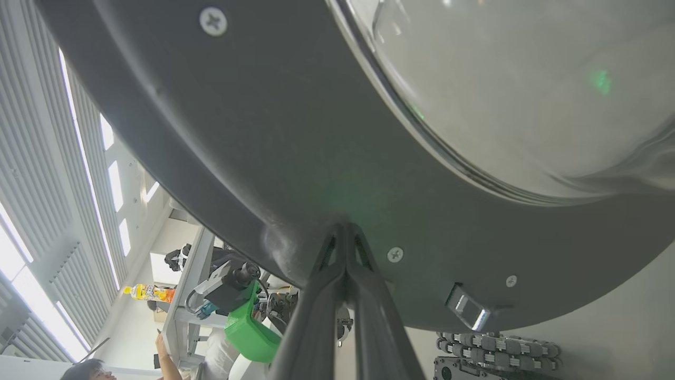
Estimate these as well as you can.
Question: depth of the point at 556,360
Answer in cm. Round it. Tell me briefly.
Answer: About 39 centimetres.

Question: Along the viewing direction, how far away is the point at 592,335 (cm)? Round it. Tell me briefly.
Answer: It's roughly 38 centimetres from the lens.

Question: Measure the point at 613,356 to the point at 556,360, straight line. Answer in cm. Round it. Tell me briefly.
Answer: ~8 centimetres

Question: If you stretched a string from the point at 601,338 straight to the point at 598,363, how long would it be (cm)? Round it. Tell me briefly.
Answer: Somewhere around 4 centimetres.

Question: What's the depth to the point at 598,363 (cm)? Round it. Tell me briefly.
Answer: Its depth is about 37 centimetres.

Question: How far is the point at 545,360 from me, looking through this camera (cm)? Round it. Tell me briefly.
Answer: It's 38 centimetres away.

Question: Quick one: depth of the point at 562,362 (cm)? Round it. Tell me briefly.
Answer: 39 centimetres from the camera.

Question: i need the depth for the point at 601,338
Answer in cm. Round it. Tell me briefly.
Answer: I'd say 38 centimetres.

